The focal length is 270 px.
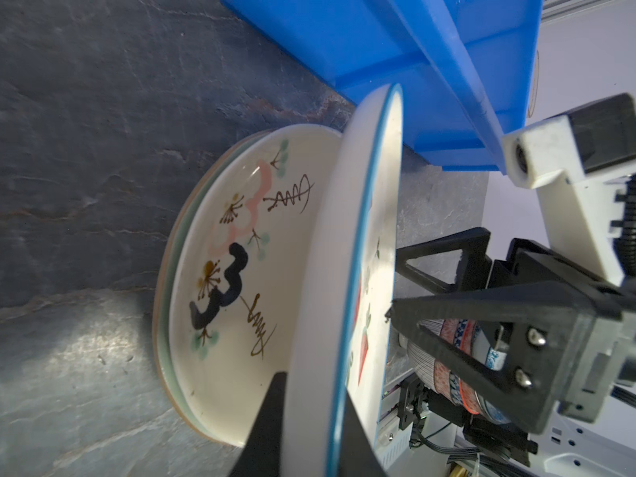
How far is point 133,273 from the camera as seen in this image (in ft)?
0.426

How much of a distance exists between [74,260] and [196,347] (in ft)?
0.215

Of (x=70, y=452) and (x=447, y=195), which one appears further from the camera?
(x=447, y=195)

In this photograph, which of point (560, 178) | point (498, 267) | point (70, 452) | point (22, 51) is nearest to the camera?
point (22, 51)

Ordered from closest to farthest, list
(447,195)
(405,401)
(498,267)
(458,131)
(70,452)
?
1. (70,452)
2. (498,267)
3. (458,131)
4. (405,401)
5. (447,195)

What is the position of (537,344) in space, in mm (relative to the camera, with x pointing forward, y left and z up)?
(129, -99, -45)

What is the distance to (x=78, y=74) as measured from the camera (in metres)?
0.105

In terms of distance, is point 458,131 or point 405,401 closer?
point 458,131

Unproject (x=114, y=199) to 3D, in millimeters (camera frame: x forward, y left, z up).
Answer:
(120, 96, 17)

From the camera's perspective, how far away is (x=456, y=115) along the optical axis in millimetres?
226

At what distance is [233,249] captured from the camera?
0.485ft

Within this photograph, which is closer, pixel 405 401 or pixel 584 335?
pixel 584 335

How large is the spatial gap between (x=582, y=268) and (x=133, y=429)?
0.264 meters

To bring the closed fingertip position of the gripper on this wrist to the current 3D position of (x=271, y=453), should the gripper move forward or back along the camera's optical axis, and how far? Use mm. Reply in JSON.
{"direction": "back", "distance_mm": 34}

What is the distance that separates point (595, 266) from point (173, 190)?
0.775ft

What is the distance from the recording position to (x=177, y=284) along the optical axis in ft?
0.379

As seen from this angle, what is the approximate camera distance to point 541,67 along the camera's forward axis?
649 millimetres

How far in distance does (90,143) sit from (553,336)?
21.7 centimetres

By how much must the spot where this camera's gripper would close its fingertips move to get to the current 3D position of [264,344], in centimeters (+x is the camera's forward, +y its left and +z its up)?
(8.1, 2.9, -1.6)

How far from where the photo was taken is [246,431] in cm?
15.6

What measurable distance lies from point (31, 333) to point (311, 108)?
201 millimetres

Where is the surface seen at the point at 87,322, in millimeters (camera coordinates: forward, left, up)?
(118, 107, -36)

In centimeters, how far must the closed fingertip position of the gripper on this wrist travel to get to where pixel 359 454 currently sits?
3.7

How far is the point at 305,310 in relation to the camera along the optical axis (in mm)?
64

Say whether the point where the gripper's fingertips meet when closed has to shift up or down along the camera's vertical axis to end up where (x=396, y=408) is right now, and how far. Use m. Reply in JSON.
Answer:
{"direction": "down", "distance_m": 0.183}

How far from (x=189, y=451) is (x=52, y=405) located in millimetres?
85

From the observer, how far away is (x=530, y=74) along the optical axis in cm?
32.9
